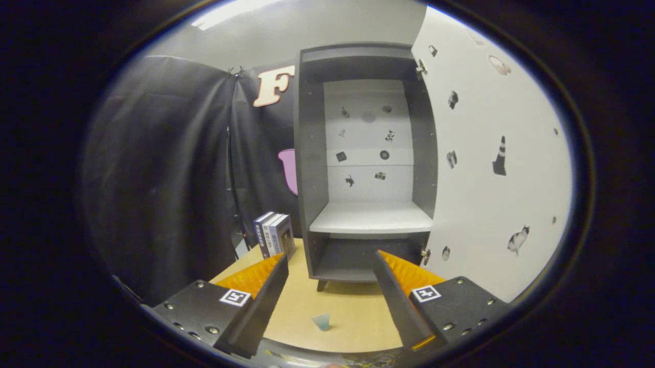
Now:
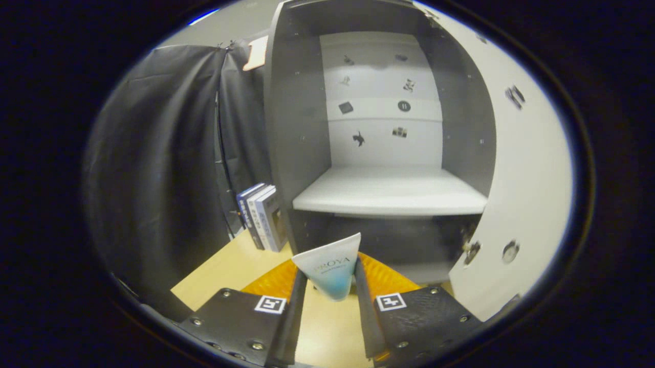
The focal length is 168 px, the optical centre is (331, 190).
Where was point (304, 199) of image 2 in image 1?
[316, 224]
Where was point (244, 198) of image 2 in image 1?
[260, 223]
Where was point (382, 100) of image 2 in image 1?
[368, 150]
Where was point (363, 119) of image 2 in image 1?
[353, 166]
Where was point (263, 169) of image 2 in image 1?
[269, 200]
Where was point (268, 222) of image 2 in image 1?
[279, 242]
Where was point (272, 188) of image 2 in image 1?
[281, 215]
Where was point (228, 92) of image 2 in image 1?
[239, 124]
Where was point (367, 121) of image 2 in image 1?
[356, 168]
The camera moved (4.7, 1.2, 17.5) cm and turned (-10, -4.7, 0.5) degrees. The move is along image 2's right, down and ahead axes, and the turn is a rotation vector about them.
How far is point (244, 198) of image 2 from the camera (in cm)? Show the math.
Match in image 1: (260, 223)
Lens distortion: too large to triangulate
Depth ≈ 49.4 cm
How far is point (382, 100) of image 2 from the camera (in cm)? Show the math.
Match in image 1: (368, 150)
Lens distortion: too large to triangulate
Depth ≈ 41.1 cm
